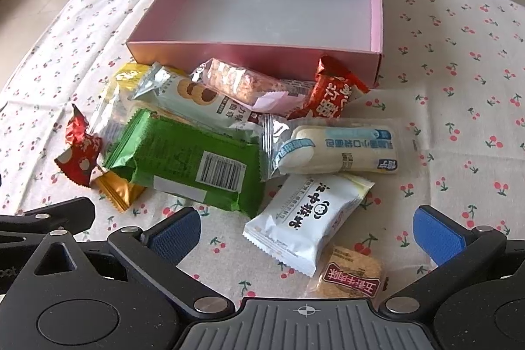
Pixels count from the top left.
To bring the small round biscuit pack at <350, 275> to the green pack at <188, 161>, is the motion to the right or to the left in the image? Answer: left
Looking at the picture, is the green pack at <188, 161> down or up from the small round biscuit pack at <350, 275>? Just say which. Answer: up
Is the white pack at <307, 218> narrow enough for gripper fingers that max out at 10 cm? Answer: yep
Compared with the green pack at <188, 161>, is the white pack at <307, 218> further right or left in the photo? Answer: right
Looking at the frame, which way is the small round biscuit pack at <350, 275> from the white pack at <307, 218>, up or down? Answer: down
